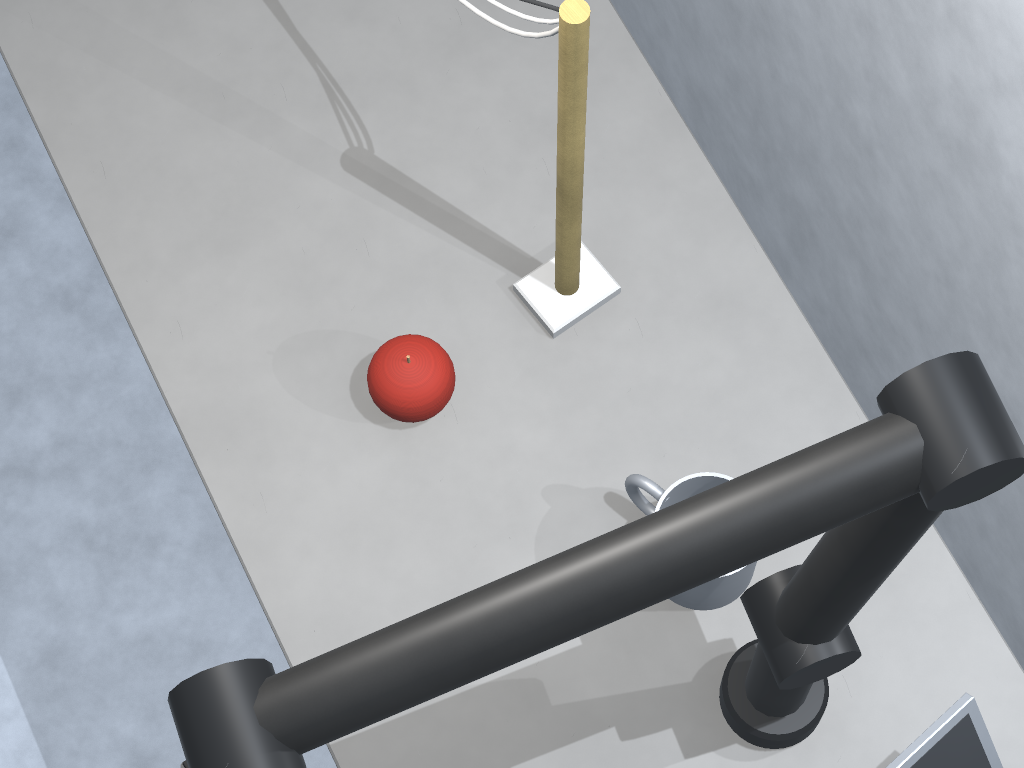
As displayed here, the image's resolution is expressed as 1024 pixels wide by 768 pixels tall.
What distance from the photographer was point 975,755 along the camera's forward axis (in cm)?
147.3

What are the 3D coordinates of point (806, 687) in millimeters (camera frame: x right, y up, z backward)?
(215, -221, -1511)

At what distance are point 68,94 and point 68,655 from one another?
2.586 feet

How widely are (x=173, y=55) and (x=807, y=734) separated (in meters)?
0.819

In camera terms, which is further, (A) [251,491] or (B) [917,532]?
(A) [251,491]

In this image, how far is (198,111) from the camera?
1833 mm

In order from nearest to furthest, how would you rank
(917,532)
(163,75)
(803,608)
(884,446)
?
(884,446)
(917,532)
(803,608)
(163,75)

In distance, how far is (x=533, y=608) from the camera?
1.143 metres

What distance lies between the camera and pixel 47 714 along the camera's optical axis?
2348 mm

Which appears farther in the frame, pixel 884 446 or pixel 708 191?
pixel 708 191

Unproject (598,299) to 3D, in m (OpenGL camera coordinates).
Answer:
(0.073, 0.071, -1.739)

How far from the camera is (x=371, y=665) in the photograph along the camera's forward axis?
115.1 cm

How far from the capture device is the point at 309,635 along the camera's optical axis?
5.388 ft

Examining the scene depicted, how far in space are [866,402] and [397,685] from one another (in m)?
1.226

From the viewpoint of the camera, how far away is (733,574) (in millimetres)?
1573

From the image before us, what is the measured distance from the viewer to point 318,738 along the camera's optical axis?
115.8 cm

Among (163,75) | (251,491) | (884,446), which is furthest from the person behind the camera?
(163,75)

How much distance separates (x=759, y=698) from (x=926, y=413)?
0.474 meters

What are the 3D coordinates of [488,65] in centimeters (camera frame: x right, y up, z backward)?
(-2.1, 28.4, -184.8)

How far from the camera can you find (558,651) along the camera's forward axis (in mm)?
1635

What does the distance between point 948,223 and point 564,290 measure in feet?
1.234

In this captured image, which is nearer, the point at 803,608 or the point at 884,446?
the point at 884,446

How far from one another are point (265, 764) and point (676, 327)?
711mm
